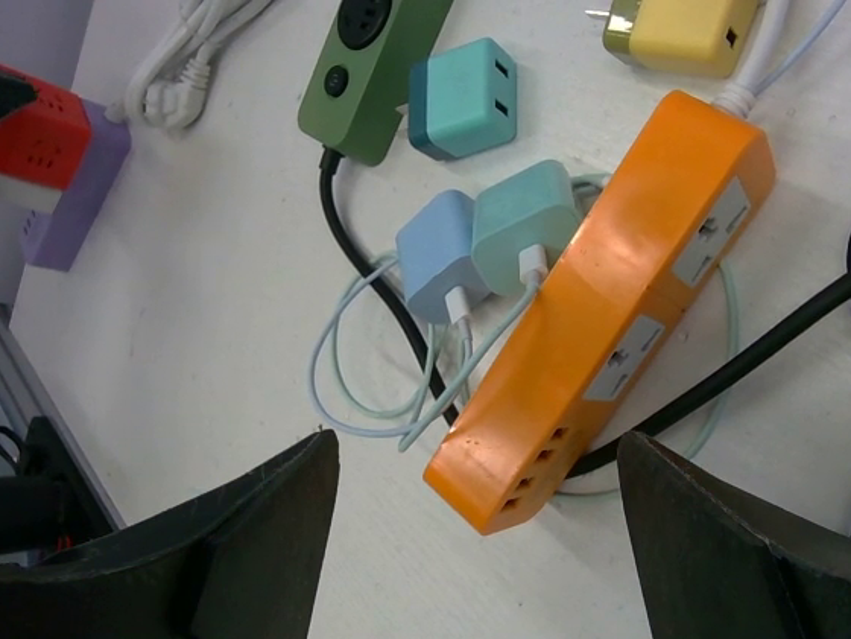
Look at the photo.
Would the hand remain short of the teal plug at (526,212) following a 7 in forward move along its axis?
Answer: No
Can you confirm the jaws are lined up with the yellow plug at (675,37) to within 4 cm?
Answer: No
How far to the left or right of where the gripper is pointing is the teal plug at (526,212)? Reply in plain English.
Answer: With respect to the gripper tips, the lateral displacement of the teal plug at (526,212) is 1.6 cm right.
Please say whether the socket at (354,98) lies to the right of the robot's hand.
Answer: No
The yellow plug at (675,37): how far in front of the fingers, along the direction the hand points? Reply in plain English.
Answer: The forward offset of the yellow plug at (675,37) from the gripper's fingertips along the approach axis is 13.7 cm.
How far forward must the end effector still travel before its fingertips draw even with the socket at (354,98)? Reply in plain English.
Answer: In the gripper's forward direction, the gap from the tips to the socket at (354,98) measures 20.3 cm.
